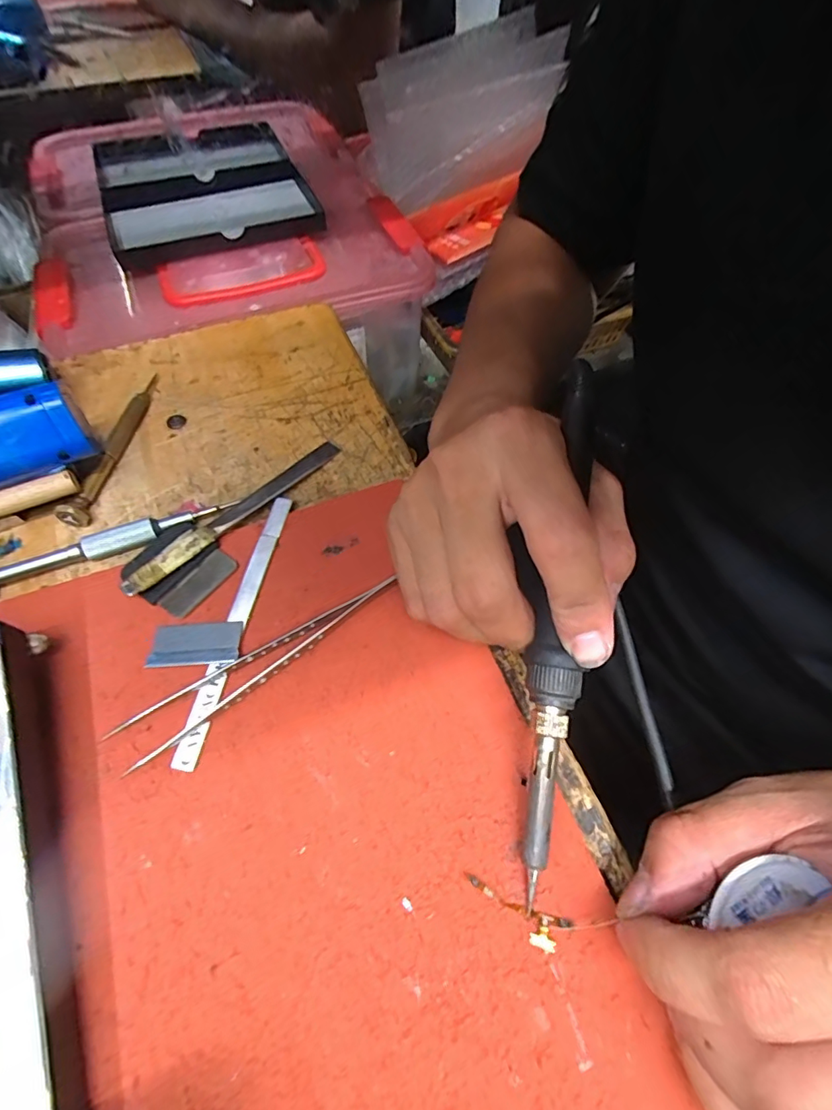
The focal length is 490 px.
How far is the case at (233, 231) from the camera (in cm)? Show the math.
Opposite edges: (32, 285), (427, 252)
Actual size ≈ 37.1 cm
Size in pixels = √((427 − 32)² + (285 − 252)²) = 396 px
Distance = focal length × actual size ÷ size in pixels = 490 × 37.1 ÷ 396 = 45.9 cm
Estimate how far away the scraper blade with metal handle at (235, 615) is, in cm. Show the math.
Opposite edges: (281, 499), (181, 771)
Actual size ≈ 12.7 cm
Size in pixels = √((281 − 181)² + (771 − 499)²) = 290 px
Distance = focal length × actual size ÷ size in pixels = 490 × 12.7 ÷ 290 = 21.5 cm
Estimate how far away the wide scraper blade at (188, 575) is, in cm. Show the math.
Opposite edges: (150, 604), (217, 541)
Actual size ≈ 4.2 cm
Size in pixels = √((217 − 150)² + (604 − 541)²) = 92 px
Distance = focal length × actual size ÷ size in pixels = 490 × 4.2 ÷ 92 = 22.4 cm
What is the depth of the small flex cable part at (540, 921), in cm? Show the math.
Opposite edges: (466, 877), (574, 928)
Actual size ≈ 3.9 cm
Size in pixels = √((574 − 466)² + (928 − 877)²) = 119 px
Distance = focal length × actual size ÷ size in pixels = 490 × 3.9 ÷ 119 = 16.1 cm
